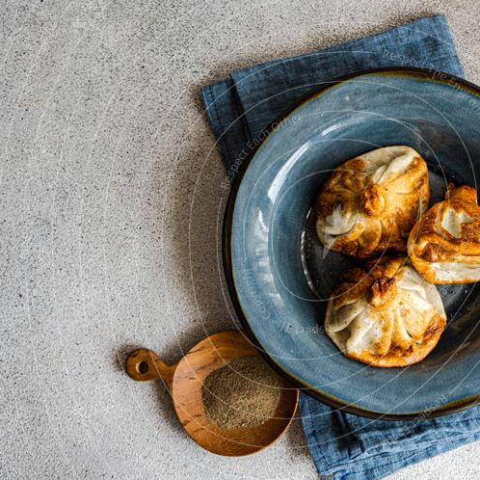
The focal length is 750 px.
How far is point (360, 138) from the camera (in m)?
0.52
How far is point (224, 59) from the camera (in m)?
0.55
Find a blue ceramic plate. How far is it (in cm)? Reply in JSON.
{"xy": [310, 274], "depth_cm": 53.5}
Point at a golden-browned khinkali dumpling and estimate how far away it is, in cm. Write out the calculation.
Position in the image: (385, 314)
Edge pixels: (327, 309), (445, 318)
Apparent span = sqrt((445 - 327)^2 + (318 - 309)^2) = 118 px
Actual span ≈ 8.1 cm
Distance from the camera = focal length * actual span / apparent span = 750 * 8.1 / 118 = 51.5 cm
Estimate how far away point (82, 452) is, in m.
0.55
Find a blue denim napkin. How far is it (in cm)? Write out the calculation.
Position in the image: (329, 424)
Edge pixels: (306, 54), (437, 451)
Apparent span = sqrt((437 - 306)^2 + (451 - 54)^2) = 418 px
Actual span ≈ 30.0 cm
Distance from the camera = focal length * actual span / apparent span = 750 * 30.0 / 418 = 53.8 cm
